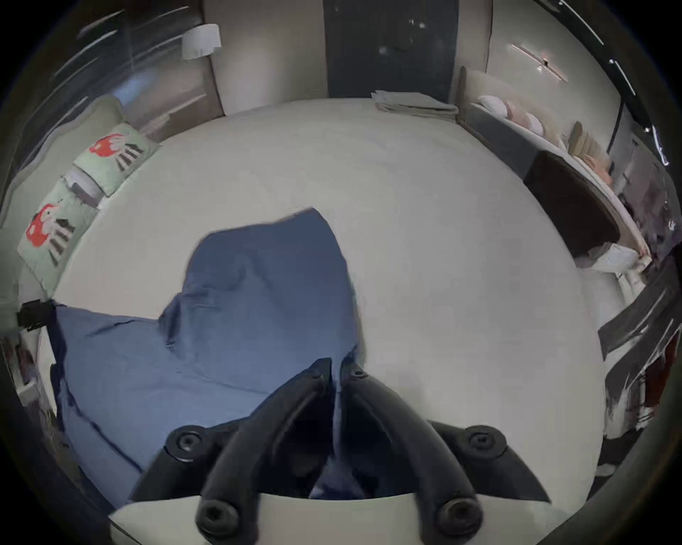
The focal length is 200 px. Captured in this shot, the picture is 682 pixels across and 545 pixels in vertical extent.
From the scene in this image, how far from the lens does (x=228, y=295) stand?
0.17 meters

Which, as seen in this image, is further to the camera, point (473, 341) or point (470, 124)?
point (470, 124)

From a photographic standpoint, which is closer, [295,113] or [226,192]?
[226,192]

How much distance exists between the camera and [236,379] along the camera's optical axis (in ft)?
0.45

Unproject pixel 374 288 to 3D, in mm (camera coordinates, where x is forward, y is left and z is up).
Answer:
(183, -31, -14)

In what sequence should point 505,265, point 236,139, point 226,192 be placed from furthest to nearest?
point 236,139 > point 226,192 > point 505,265

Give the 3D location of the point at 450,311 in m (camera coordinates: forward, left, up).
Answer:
(0.170, -0.103, -0.036)

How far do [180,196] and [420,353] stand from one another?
1.525 feet

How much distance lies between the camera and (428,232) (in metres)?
0.22

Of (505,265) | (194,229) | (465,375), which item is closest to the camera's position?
(465,375)

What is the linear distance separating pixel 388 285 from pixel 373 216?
0.09m

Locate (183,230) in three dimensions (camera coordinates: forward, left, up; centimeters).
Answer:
(23.8, 23.7, 6.5)

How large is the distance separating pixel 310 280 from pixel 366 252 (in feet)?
0.22

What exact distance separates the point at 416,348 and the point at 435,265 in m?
0.09

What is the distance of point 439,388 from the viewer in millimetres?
134

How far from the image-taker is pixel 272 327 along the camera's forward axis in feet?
0.51

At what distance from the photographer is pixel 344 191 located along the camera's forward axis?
0.26 meters

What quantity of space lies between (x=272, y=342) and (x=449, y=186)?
0.33 meters

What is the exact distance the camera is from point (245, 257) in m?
0.19

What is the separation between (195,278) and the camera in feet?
0.60

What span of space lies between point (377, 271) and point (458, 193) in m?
0.21

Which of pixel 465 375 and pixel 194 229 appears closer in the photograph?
pixel 465 375

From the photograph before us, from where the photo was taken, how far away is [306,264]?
187 mm
